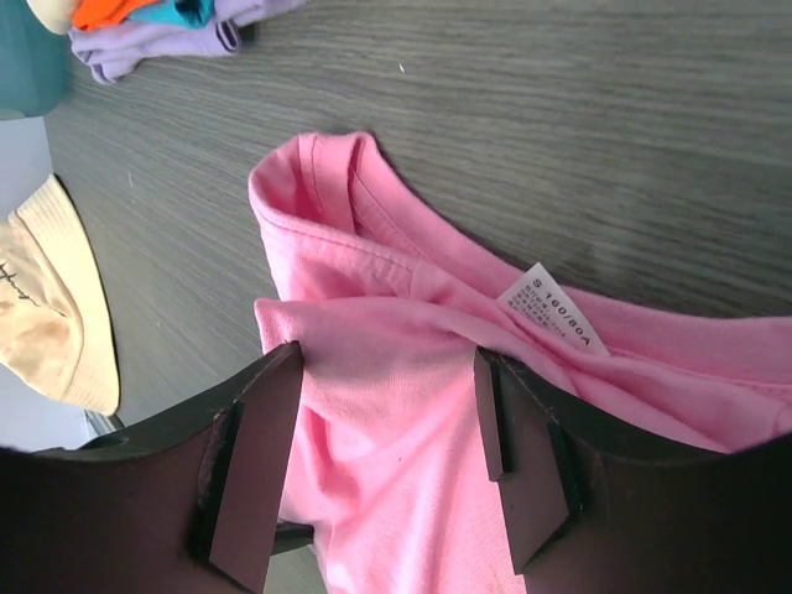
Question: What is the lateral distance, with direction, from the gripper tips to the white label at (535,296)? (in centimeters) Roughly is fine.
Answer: right 4 cm

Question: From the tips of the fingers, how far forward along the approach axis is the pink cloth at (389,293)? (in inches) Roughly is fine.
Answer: 1 in

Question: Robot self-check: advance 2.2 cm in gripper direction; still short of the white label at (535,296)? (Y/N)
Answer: N

